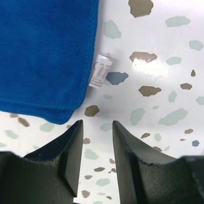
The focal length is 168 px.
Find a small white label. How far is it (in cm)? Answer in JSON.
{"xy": [100, 76], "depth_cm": 14.4}
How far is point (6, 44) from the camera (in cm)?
12.9
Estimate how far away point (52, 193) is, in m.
0.06
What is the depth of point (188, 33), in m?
0.12
